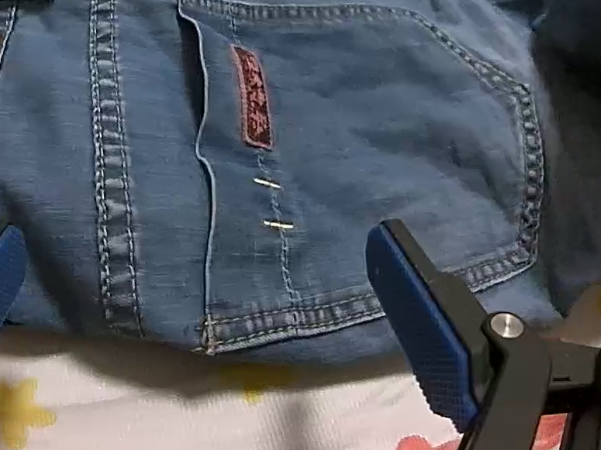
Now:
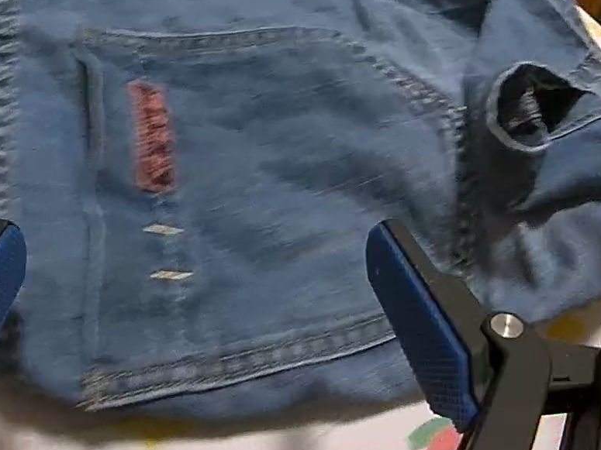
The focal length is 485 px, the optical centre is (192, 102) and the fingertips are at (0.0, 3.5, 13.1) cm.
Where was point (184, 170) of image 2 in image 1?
[279, 130]
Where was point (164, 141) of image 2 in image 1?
[262, 101]
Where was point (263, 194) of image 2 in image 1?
[353, 155]
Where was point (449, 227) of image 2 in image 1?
[519, 194]
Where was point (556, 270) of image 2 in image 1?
out of view
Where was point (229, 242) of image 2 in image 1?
[325, 199]
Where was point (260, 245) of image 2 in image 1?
[354, 202]
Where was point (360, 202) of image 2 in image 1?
[440, 167]
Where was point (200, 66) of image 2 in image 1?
[290, 35]
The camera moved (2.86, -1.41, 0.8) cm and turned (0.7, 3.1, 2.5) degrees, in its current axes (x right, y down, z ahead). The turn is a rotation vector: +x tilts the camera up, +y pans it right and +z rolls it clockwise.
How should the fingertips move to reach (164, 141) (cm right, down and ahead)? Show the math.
Same point in image 1: (262, 101)
Lens distortion: small
Corrected for the turn = (262, 101) rotated by (-0.7, -3.1, -2.5) degrees = (235, 104)
Disparity in x = 235 - 164 = 71 px
Pixels from centre = 235 - 192 = 43 px
Depth = (focal length · move right - pixels from centre · move ahead) / disparity = (485 · 2.86 - 43 · 0.8) / 71 = (1387.1 - 34.4) / 71 = 1352.7 / 71 = 19.1 cm
Right of the camera = (x - centre x) · depth / focal length = (164 - 192) · 19.1 / 485 = -1.1 cm
Down from the camera = (y - centre y) · depth / focal length = (141 - 102) · 19.1 / 485 = 1.5 cm
Offset = (right, down, depth) - fingertips = (-1.1, 1.5, 19.1) - (0.0, 3.5, 13.1) = (-1.1, -2.0, 6.0) cm
Between the fingers? no
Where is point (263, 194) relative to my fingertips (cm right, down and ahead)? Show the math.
Same point in image 1: (353, 155)
Lens distortion: too large to triangulate
Depth by eye ≈ 18.3 cm
Right of the camera = (x - centre x) · depth / focal length = (263 - 192) · 18.3 / 485 = 2.7 cm
Down from the camera = (y - centre y) · depth / focal length = (194 - 102) · 18.3 / 485 = 3.5 cm
Offset = (right, down, depth) - fingertips = (2.7, 3.5, 18.3) - (0.0, 3.5, 13.1) = (2.7, 0.0, 5.2) cm
Between the fingers? no
